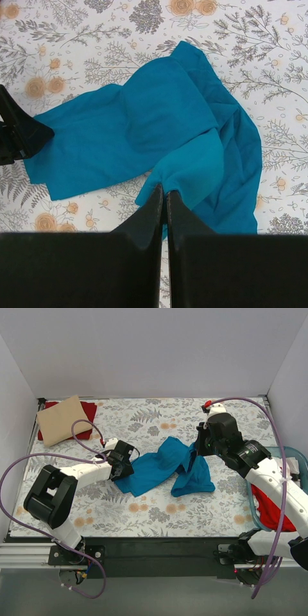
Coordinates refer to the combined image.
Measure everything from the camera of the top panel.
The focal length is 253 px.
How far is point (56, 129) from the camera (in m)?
0.423
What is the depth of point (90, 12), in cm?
43.4
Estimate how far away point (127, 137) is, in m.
0.391
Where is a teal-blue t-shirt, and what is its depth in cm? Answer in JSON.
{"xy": [155, 122], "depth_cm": 32.9}
